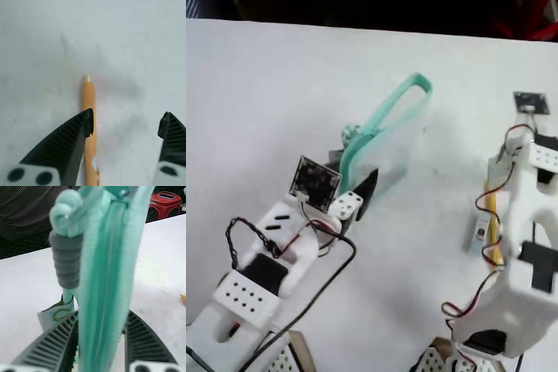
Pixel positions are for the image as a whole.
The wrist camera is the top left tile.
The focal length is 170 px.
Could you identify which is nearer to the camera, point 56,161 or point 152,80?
point 56,161

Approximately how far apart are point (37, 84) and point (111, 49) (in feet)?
0.226

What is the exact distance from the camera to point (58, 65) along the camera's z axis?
147mm

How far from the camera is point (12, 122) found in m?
0.158

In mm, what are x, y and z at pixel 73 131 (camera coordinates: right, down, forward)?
(-12, 23, 107)

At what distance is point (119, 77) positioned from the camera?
14.8cm

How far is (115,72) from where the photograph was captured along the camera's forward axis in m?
0.148

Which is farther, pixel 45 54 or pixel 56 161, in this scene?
pixel 45 54

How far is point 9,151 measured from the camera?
0.536 ft

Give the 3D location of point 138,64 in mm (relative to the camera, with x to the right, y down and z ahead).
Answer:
(39, -25, 146)

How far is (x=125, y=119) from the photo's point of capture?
15.6cm

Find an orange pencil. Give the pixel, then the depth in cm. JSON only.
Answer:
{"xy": [89, 96], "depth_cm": 15.0}

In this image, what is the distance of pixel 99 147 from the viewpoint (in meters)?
0.161

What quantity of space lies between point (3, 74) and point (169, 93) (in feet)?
0.463

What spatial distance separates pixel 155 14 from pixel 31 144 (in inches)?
6.05

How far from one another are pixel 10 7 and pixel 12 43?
0.027 metres

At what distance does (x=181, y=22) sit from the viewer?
0.139 meters
